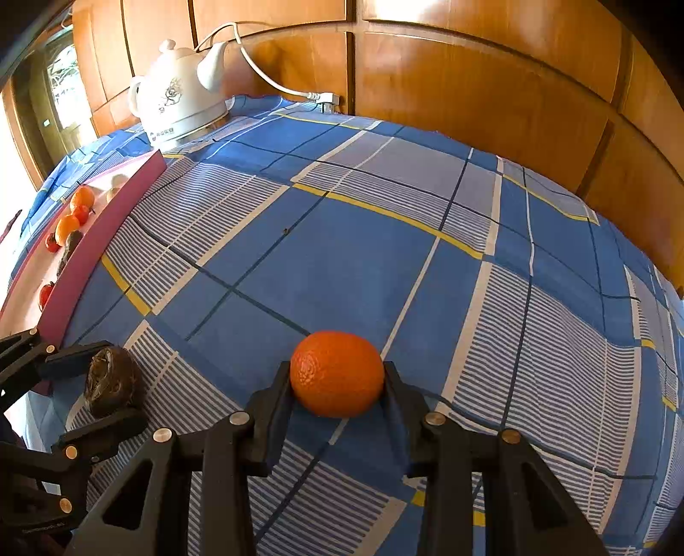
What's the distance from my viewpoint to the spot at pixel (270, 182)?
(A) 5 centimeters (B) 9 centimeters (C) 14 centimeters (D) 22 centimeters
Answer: (D) 22 centimeters
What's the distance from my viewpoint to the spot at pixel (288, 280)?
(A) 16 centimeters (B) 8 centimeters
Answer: (A) 16 centimeters
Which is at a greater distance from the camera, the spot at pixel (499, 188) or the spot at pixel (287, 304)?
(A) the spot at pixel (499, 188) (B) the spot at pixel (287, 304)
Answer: (A) the spot at pixel (499, 188)
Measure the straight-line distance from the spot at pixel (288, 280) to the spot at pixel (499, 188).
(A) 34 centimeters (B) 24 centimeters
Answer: (B) 24 centimeters
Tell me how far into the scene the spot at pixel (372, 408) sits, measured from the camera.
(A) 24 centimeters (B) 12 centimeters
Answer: (B) 12 centimeters
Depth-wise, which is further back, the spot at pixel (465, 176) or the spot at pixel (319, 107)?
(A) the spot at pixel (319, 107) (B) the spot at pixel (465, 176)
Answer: (A) the spot at pixel (319, 107)
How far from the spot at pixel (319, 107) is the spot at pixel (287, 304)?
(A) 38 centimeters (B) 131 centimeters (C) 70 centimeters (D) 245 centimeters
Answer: (A) 38 centimeters
